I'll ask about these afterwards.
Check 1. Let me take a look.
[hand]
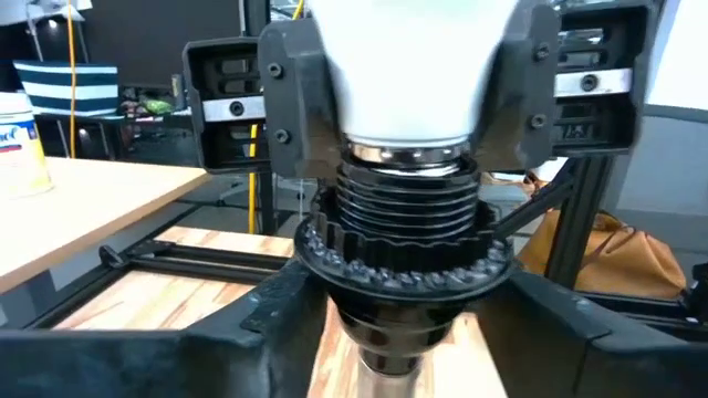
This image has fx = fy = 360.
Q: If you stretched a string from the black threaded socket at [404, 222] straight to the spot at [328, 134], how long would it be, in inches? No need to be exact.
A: 3 inches
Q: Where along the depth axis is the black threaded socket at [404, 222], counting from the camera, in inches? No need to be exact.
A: 3 inches
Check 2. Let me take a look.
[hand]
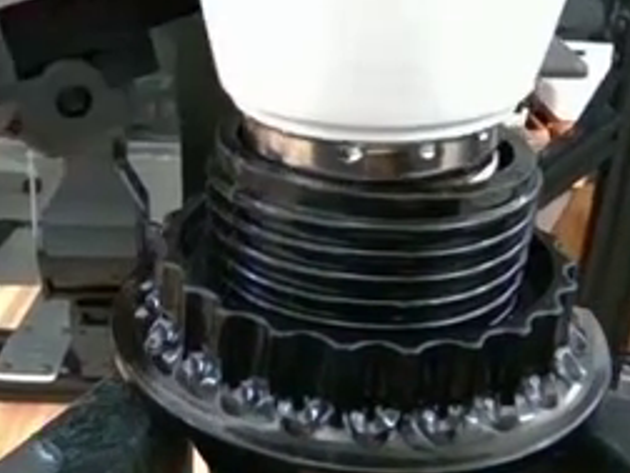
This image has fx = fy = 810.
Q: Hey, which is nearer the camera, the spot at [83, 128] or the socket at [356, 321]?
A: the socket at [356, 321]
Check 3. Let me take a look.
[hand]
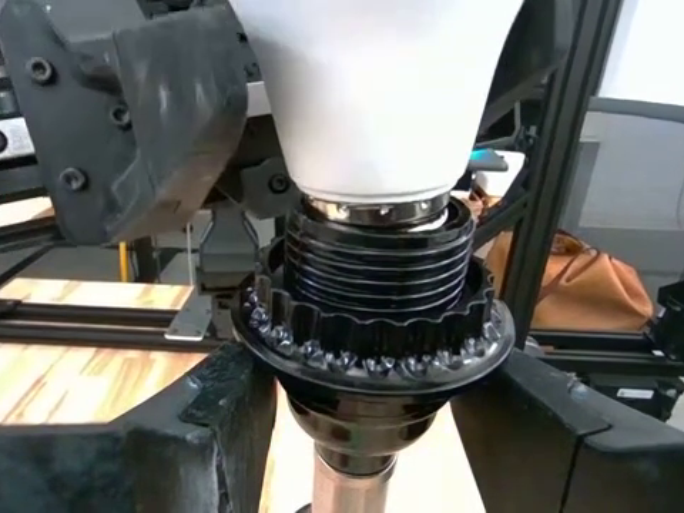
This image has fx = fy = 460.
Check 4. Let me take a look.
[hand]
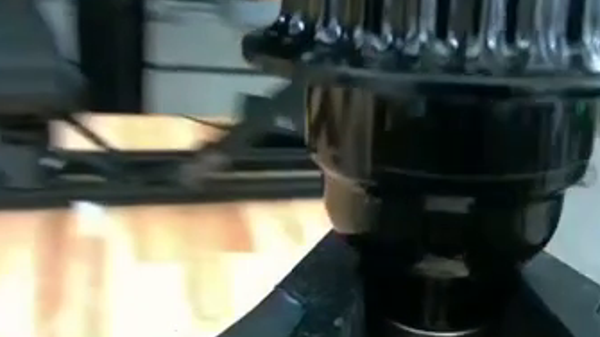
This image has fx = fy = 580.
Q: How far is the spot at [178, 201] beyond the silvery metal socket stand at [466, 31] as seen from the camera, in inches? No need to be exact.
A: 22 inches
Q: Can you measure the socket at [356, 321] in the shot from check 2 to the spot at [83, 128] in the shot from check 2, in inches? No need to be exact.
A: 4 inches
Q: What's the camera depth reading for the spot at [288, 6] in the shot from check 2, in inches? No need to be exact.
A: 3 inches
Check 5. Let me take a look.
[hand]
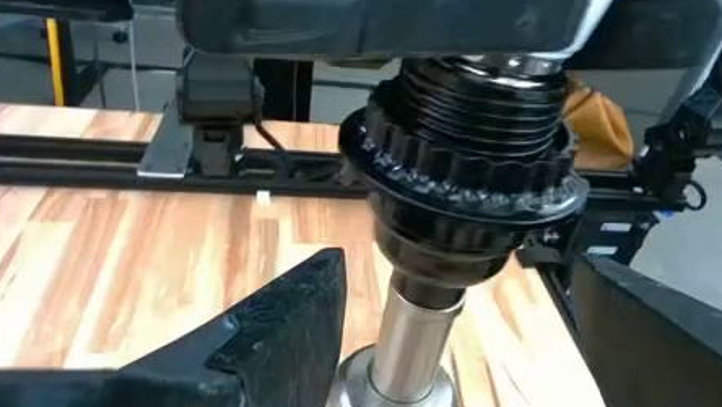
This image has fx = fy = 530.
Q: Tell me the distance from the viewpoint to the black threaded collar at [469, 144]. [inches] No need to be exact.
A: 4 inches
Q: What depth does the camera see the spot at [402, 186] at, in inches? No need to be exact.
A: 4 inches
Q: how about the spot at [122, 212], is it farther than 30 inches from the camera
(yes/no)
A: no
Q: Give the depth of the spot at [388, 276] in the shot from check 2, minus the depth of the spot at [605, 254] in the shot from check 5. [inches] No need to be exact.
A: -28 inches
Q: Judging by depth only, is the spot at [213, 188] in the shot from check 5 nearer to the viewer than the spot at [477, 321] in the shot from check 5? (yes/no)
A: no
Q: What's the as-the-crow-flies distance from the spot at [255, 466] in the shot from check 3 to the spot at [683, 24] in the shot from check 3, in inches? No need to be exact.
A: 125 inches
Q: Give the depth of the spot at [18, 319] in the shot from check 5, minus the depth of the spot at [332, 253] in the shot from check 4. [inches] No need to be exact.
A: 15 inches
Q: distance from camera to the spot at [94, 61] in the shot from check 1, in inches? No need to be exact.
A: 120 inches
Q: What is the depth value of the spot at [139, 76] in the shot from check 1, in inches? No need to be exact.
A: 121 inches
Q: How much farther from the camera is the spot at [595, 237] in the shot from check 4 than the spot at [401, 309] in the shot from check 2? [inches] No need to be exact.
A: 71 inches
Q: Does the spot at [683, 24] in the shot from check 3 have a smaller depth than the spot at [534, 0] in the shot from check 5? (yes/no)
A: no
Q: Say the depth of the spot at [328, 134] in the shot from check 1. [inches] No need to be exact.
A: 5 inches
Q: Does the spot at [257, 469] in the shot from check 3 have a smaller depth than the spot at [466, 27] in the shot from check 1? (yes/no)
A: no
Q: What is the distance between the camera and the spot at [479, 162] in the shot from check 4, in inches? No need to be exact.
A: 3 inches
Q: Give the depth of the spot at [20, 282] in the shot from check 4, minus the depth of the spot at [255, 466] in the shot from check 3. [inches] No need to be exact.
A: 16 inches
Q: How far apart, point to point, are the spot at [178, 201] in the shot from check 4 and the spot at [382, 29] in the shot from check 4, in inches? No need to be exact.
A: 22 inches
